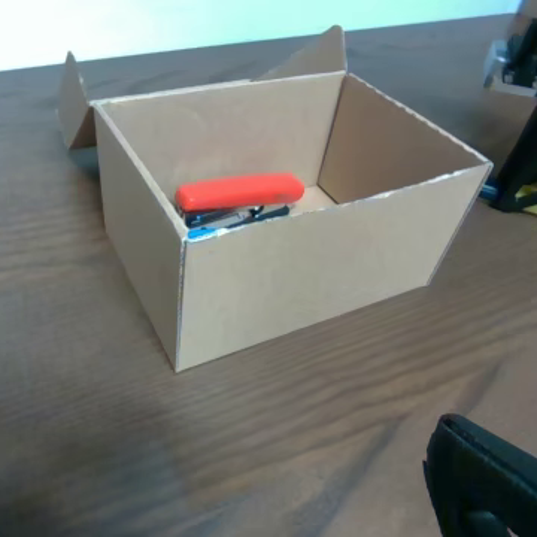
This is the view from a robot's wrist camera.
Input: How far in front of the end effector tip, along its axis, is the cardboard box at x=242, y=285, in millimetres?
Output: 142 millimetres
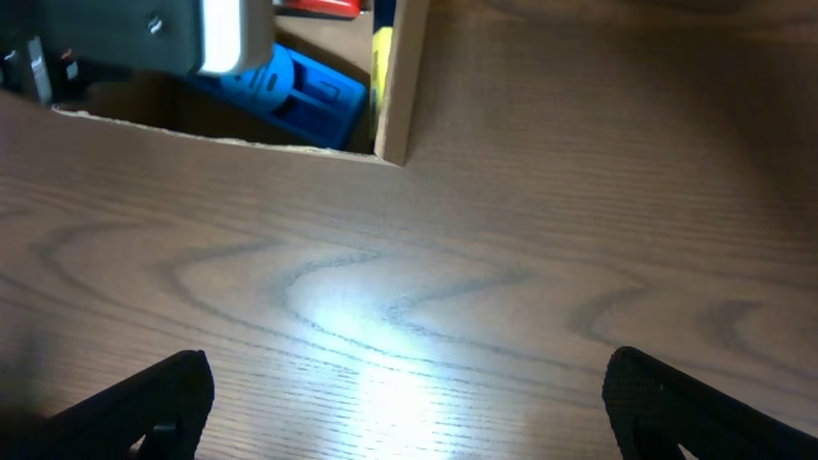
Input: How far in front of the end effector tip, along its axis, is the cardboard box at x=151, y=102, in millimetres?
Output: 238 millimetres
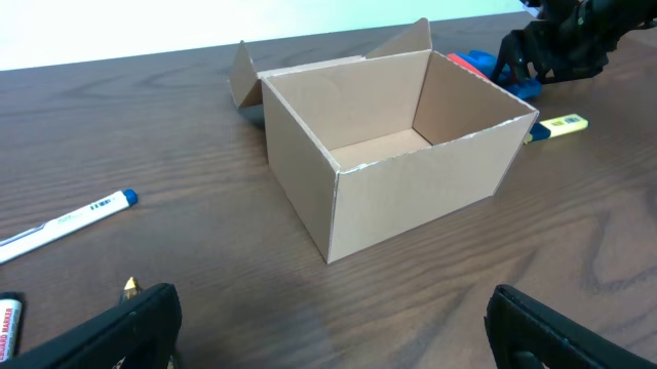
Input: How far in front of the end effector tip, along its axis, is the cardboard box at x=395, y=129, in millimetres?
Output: 324 millimetres
